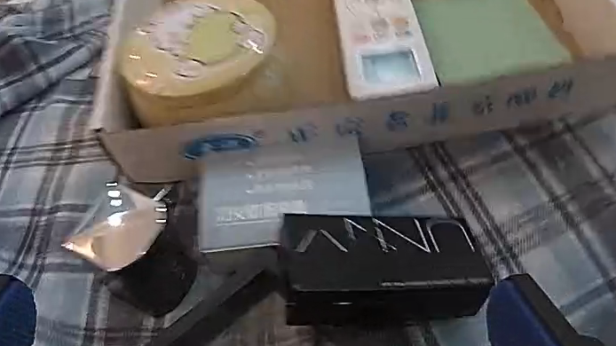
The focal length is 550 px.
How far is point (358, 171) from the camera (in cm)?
20.5
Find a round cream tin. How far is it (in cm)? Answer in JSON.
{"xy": [200, 51], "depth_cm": 22.1}
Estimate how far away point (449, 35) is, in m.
0.264
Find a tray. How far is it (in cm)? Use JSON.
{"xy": [575, 90], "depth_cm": 20.8}
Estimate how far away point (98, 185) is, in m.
0.250
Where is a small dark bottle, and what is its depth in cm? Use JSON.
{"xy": [157, 281], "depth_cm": 18.6}
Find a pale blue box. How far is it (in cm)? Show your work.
Position in the image: (282, 189)
Edge pixels: (198, 215), (367, 191)
Size in pixels = √((367 − 198)² + (215 − 191)²) = 171 px
Actual size ≈ 6.3 cm
Distance = focal length × actual size / size in pixels = 550 × 6.3 / 171 = 20.3 cm
